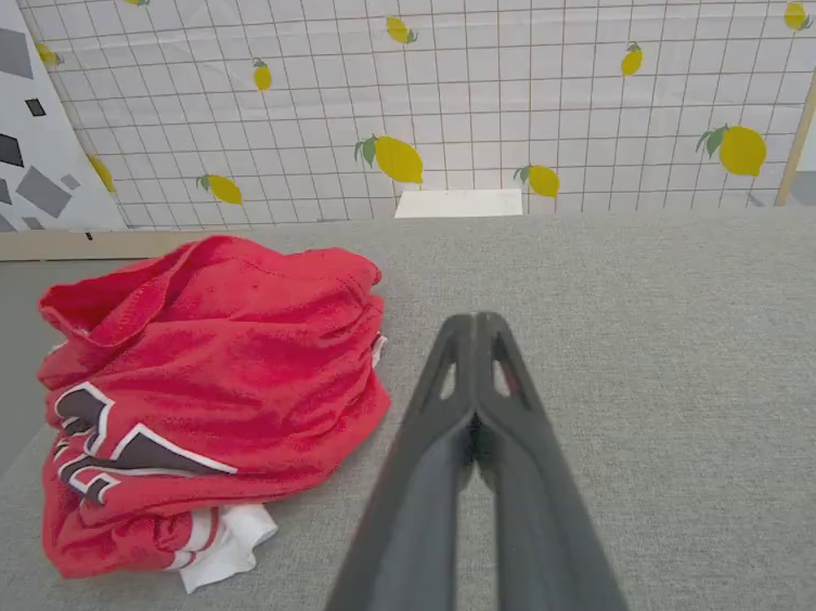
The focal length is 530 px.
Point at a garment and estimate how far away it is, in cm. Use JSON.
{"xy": [218, 397], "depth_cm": 21.2}
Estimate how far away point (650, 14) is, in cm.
78.0
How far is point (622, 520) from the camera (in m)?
0.219
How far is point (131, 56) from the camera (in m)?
0.859
